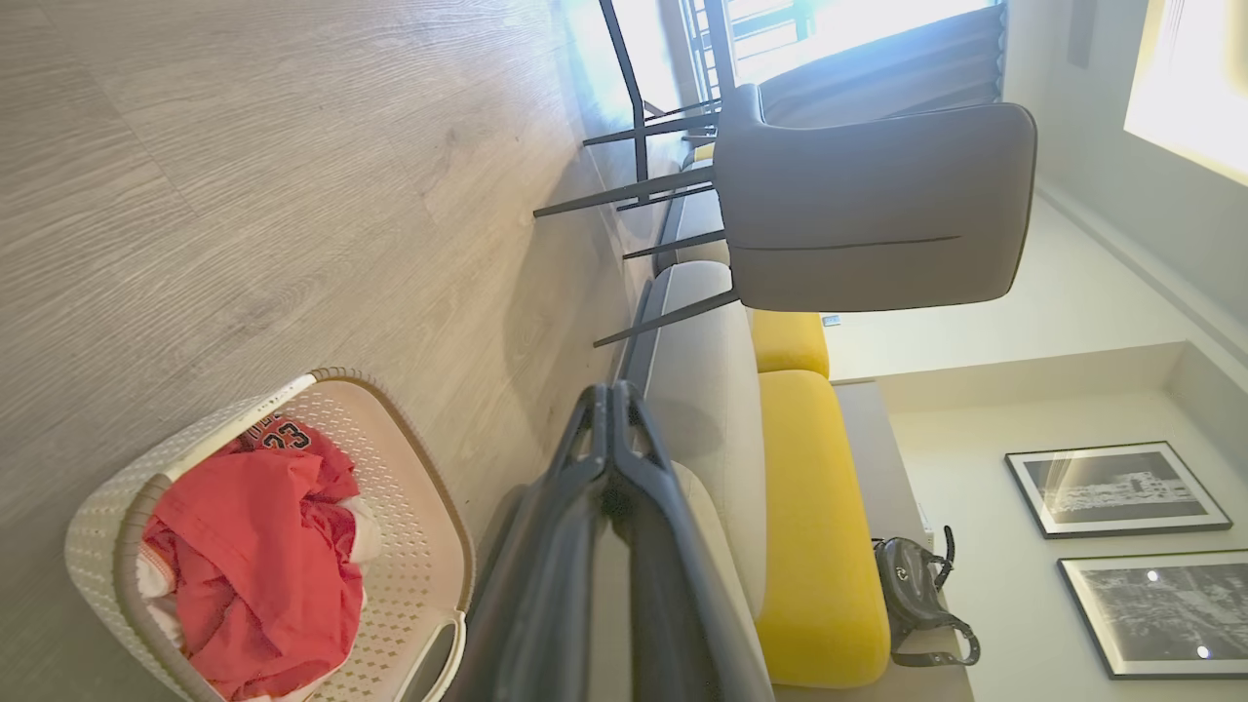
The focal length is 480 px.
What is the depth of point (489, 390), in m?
0.829
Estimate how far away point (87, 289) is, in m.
0.353
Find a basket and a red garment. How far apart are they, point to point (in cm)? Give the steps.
Basket: pixel (417, 581), depth ≈ 49.7 cm
Red garment: pixel (249, 529), depth ≈ 37.4 cm
Gap in the image plane ≈ 13.5 cm
Depth gap = 49.7 − 37.4 = 12.3 cm
Distance = √(gap in the image plane² + depth gap²) = √(13.5² + 12.3²) = 18.3 cm
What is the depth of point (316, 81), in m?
0.586
